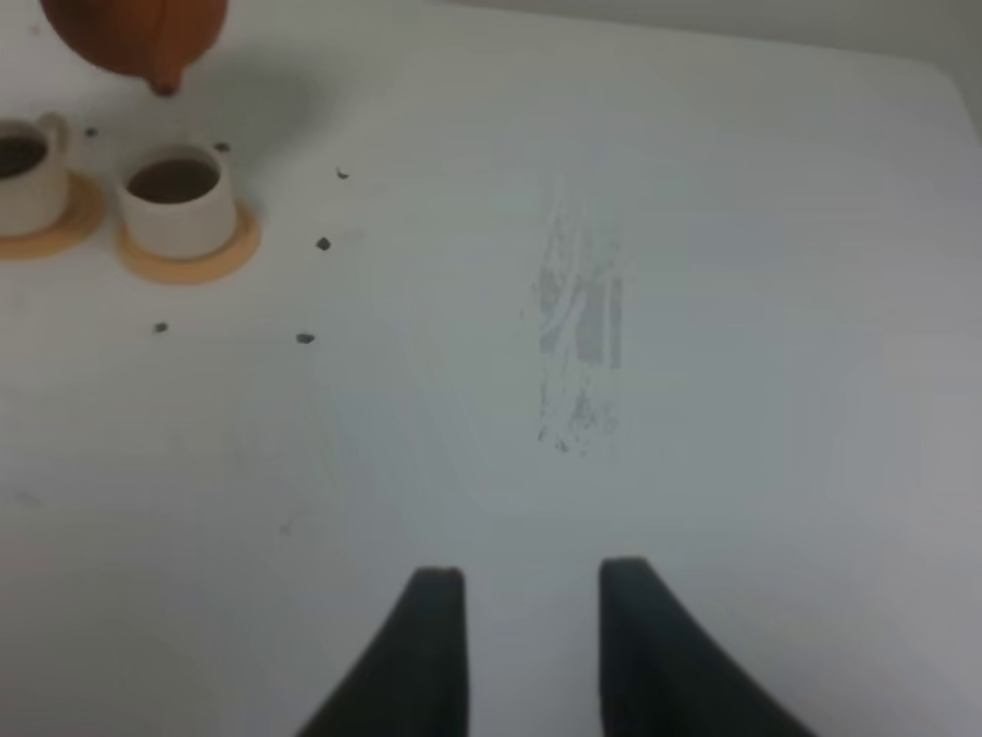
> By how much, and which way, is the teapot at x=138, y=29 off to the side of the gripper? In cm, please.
left 14.7
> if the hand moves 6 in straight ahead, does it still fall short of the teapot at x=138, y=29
Yes.
